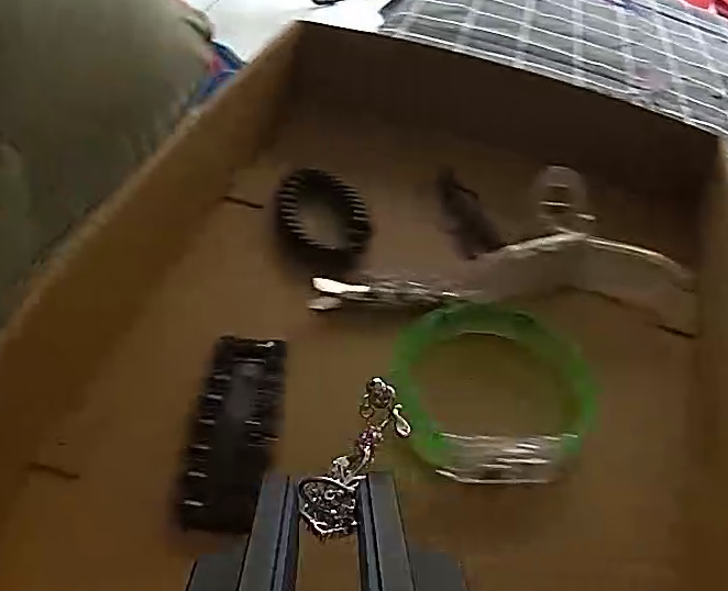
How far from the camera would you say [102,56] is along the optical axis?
1.686ft

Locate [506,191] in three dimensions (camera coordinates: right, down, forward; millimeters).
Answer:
(73, -53, 340)

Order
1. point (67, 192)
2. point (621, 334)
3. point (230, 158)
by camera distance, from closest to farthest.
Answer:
point (621, 334) → point (230, 158) → point (67, 192)

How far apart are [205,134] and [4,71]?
0.337 meters

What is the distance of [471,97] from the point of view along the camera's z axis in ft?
1.154

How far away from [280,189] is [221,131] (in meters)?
0.039

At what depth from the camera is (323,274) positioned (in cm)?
28.6

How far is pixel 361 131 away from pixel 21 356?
0.227m

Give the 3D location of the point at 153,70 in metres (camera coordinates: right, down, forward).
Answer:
(-0.176, -0.191, 0.532)

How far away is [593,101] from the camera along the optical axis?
332mm

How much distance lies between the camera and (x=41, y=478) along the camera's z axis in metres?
0.204

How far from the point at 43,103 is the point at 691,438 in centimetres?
49.6

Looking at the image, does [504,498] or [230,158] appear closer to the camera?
[504,498]

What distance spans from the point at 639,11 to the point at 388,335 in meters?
0.511

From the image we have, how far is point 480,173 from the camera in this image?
34.8cm

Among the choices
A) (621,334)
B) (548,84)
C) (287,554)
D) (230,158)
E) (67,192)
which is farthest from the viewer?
(67,192)

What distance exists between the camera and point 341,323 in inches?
10.59

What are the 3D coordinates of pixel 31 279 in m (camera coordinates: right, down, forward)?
(-0.258, -0.014, 0.483)

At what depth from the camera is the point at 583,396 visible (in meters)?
0.246

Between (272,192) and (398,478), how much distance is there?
0.514 ft

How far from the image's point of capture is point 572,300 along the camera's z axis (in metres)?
0.292

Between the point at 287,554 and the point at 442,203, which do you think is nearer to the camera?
the point at 287,554

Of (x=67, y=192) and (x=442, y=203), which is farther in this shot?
(x=67, y=192)
